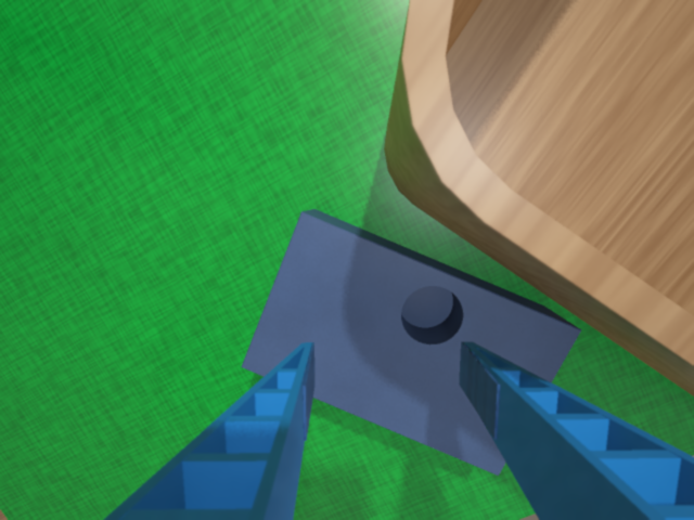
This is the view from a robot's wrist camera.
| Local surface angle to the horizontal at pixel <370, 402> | 0 deg |
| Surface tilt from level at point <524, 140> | 0 deg |
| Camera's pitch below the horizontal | 79 deg |
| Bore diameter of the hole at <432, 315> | 2.7 cm |
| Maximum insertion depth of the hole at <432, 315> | 2.2 cm |
